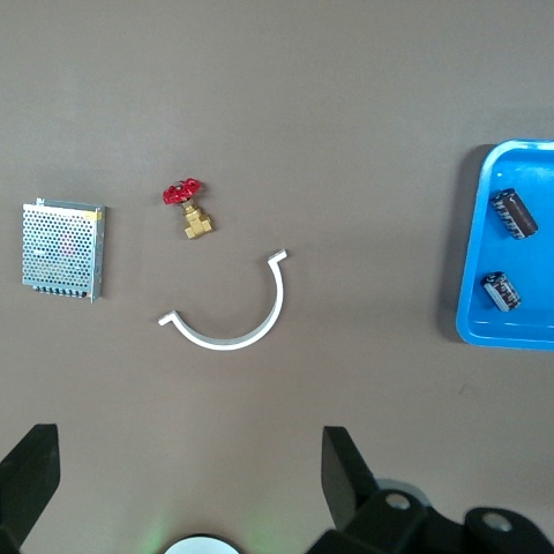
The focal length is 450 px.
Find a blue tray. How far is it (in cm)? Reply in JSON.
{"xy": [541, 264], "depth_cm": 59.2}
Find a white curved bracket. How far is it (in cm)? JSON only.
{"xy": [252, 337], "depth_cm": 61.7}
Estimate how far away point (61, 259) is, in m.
0.598
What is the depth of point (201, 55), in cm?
56.4
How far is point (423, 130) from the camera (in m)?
0.566
